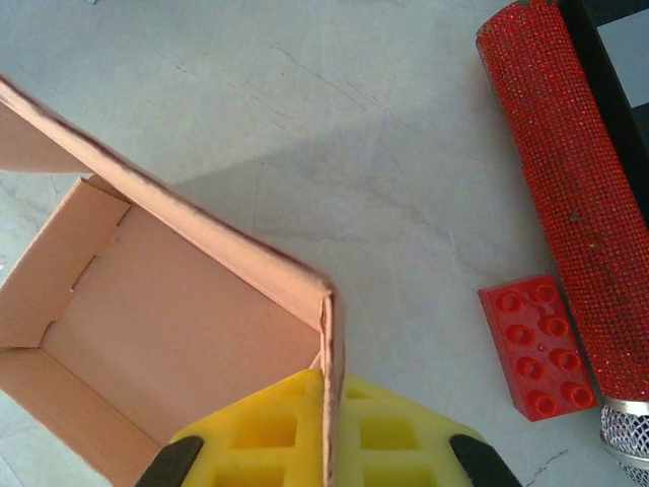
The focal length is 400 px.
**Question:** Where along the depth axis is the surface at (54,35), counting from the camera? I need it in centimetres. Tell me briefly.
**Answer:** The surface at (54,35) sits 25.6 cm from the camera.

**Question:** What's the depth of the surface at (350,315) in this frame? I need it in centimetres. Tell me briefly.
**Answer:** The surface at (350,315) sits 21.7 cm from the camera.

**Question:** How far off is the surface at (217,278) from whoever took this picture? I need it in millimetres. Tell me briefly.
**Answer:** The surface at (217,278) lies at roughly 228 mm from the camera.

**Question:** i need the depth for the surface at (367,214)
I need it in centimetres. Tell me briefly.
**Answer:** From the lens, the surface at (367,214) is about 22.1 cm away.

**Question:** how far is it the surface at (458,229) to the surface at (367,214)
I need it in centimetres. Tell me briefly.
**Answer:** The 3D distance between the surface at (458,229) and the surface at (367,214) comes to 5.0 cm.

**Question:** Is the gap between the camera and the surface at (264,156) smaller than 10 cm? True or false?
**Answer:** false

